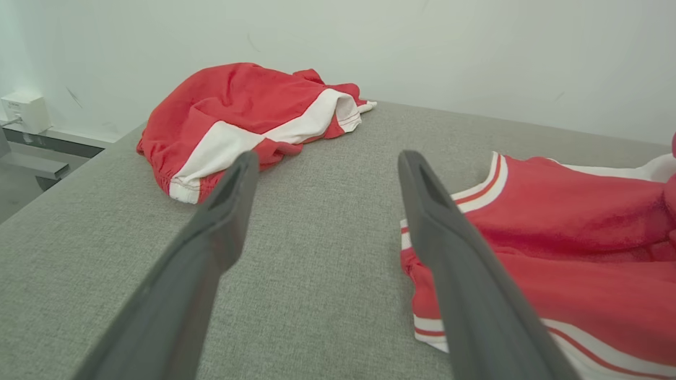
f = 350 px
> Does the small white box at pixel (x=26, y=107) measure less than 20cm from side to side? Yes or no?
yes
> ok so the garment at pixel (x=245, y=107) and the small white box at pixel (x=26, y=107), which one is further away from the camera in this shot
the small white box
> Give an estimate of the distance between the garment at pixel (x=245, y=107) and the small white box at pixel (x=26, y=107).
77.2cm
